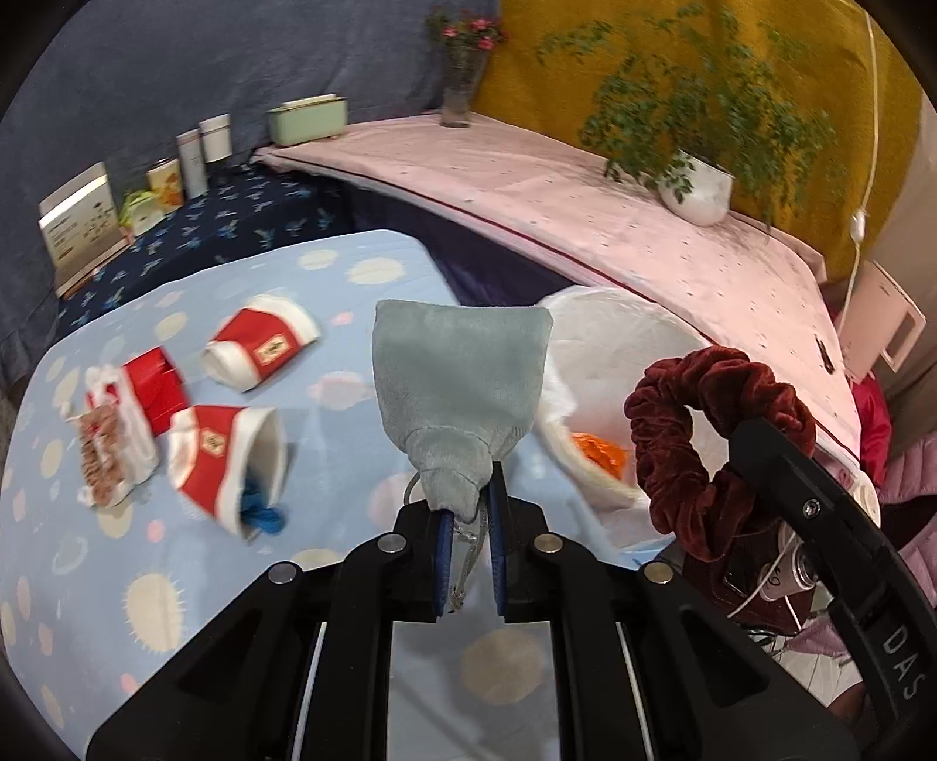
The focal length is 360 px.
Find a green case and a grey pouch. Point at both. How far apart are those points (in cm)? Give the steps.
Green case: at (320, 117), depth ≈ 66.8 cm
Grey pouch: at (457, 373), depth ≈ 12.5 cm
Offset across the image ≈ 75.3 cm
Depth offset = 66.8 − 12.5 = 54.3 cm
Straight-line distance = √(offset across the image² + depth offset²) = √(75.3² + 54.3²) = 92.8 cm
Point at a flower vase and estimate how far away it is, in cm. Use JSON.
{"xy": [457, 104], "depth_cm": 87.7}
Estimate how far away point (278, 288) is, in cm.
35.8
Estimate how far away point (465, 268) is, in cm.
72.5
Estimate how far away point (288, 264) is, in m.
0.388
